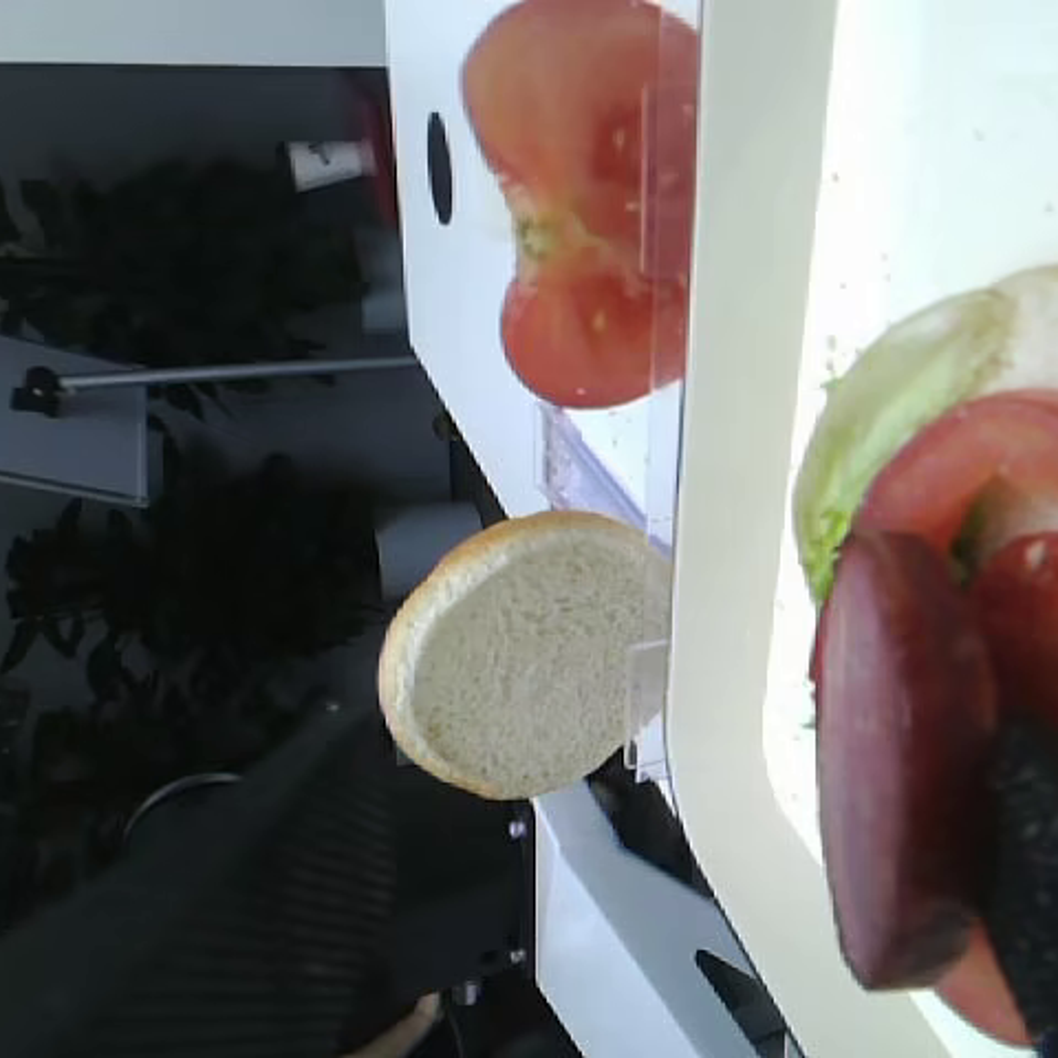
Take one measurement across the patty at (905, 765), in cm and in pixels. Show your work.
Real size ≈ 5.3 cm
Edges: (905, 534), (905, 988)
Size in the image = 988 − 534 = 454 px
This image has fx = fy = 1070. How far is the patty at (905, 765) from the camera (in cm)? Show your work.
Depth = focal length × real size / size in the image = 1070 × 5.3 / 454 = 12.5 cm
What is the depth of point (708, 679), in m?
0.271
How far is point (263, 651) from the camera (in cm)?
359.9
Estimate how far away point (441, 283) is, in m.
0.619
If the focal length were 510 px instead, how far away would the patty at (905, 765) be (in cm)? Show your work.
Depth = focal length × real size / size in the image = 510 × 5.3 / 454 = 6.0 cm
